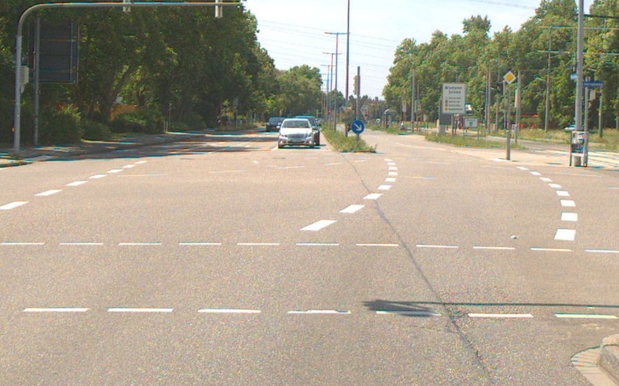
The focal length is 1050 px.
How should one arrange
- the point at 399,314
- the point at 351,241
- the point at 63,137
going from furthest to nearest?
1. the point at 63,137
2. the point at 351,241
3. the point at 399,314

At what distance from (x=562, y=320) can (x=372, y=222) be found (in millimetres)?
7186

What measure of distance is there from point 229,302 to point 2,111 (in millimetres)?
36919

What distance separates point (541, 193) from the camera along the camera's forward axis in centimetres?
2235

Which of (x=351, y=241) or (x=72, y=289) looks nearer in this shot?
(x=72, y=289)

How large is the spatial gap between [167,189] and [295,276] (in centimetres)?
1224

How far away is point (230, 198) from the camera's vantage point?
19.6m

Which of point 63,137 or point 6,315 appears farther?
point 63,137

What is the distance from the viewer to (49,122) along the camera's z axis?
51103 mm

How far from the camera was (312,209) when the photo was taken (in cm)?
1754

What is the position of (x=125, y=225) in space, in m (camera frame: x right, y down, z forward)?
(-2.54, 0.42, 14.74)

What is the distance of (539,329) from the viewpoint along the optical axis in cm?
776

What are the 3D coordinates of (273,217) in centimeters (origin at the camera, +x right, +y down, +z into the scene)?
(-54, 36, 1594)

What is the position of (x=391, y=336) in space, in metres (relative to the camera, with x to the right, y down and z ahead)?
(0.57, 0.94, 7.31)

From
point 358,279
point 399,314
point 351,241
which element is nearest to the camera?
point 399,314

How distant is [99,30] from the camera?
6036cm

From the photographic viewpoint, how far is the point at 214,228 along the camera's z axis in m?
14.2

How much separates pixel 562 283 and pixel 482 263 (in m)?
1.53

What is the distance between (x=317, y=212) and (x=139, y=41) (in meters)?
53.7

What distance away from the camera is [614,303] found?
8.86 meters

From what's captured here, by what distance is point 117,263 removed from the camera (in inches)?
427

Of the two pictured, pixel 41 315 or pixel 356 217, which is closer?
pixel 41 315

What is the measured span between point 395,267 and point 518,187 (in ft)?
47.5
